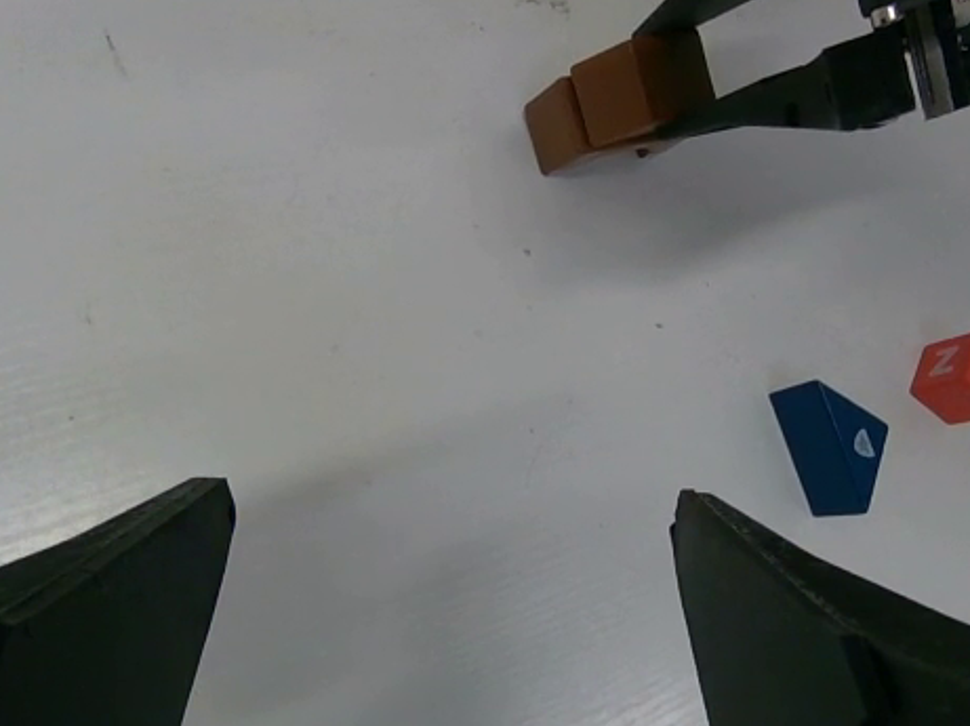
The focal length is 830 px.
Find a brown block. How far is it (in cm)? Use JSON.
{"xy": [644, 81], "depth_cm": 28.7}
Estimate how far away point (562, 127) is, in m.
0.312
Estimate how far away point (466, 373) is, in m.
0.304
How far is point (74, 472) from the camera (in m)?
0.249
